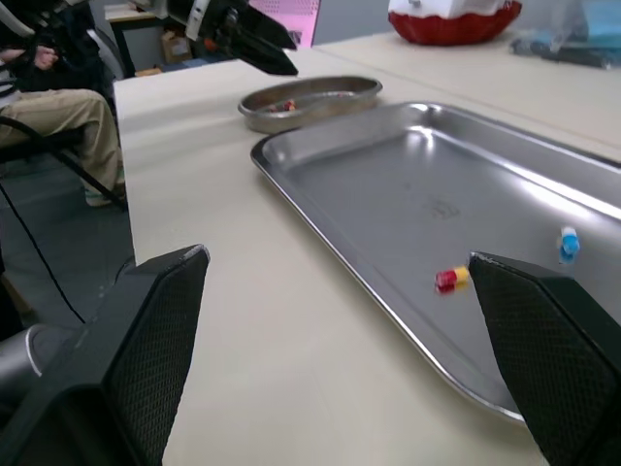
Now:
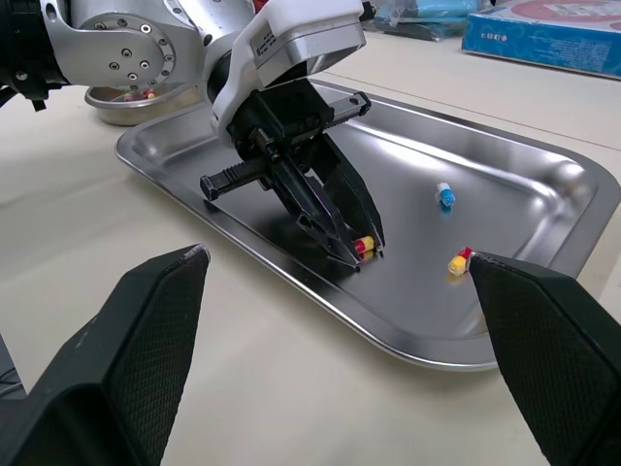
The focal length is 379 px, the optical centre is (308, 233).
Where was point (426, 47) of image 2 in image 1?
[594, 74]
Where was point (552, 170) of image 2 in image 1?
out of view
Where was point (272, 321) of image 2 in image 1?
[352, 335]
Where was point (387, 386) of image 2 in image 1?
[453, 431]
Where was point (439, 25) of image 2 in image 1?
[613, 52]
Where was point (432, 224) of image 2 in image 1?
hidden
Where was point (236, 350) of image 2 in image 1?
[313, 353]
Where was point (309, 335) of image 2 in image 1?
[385, 357]
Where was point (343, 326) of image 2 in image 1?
[422, 358]
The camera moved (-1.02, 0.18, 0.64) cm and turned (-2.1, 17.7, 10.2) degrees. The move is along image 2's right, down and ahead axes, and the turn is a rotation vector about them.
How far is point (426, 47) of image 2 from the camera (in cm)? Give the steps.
Match in image 1: (594, 74)
Lens distortion: too large to triangulate
Depth ≈ 55.2 cm
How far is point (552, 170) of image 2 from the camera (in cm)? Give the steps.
Match in image 1: out of view, so can't triangulate
Depth ≈ 24.5 cm
